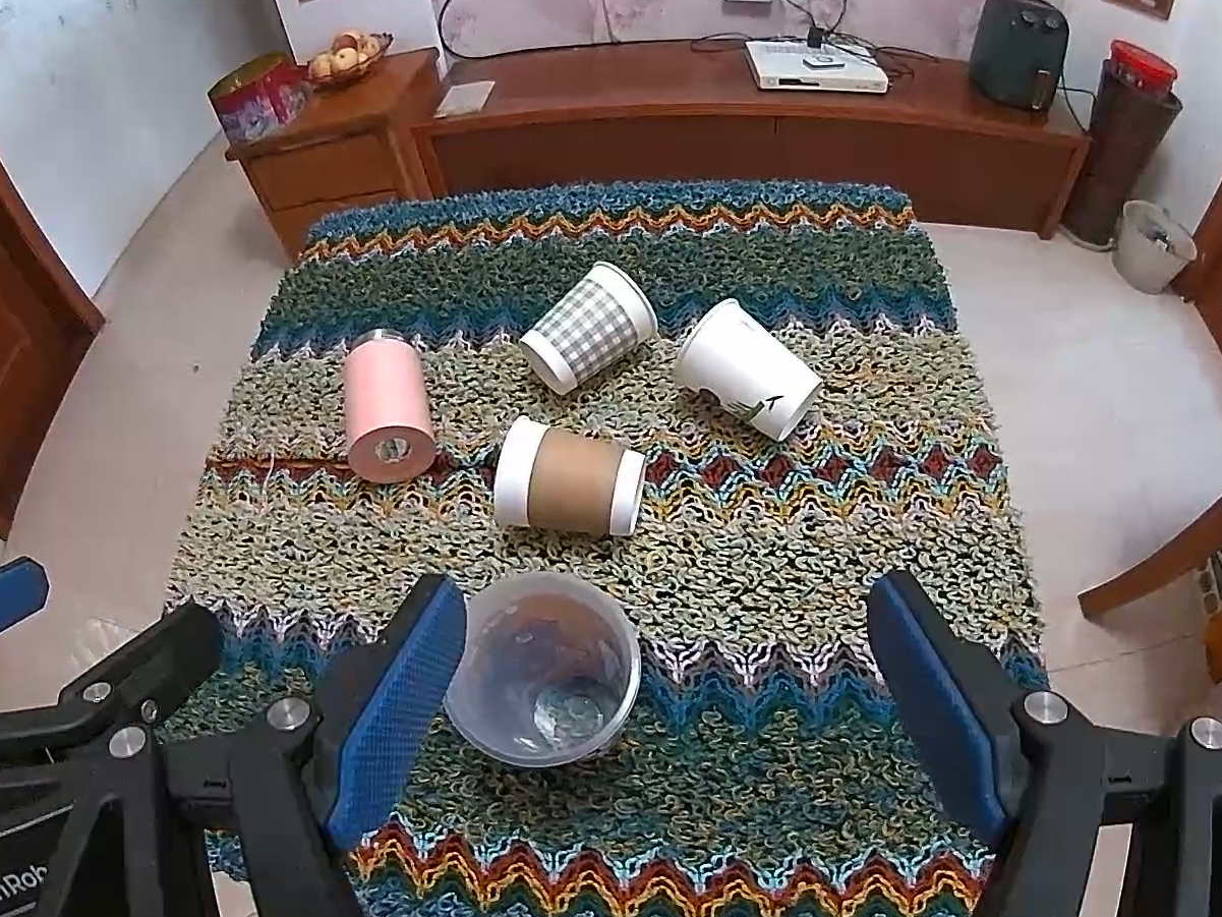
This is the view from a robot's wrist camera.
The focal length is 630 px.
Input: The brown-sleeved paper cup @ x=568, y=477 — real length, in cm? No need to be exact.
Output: close to 9 centimeters
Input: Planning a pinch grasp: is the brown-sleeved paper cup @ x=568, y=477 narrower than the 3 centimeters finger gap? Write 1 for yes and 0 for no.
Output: 0
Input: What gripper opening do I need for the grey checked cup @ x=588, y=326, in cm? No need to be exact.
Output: roughly 6 centimeters
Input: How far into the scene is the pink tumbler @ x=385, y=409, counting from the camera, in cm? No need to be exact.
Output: The pink tumbler @ x=385, y=409 sits about 40 centimeters away.
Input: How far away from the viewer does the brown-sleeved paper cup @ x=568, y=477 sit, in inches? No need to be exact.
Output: About 14 inches.
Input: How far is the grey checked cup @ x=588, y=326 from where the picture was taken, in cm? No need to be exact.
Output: Maybe 44 centimeters.
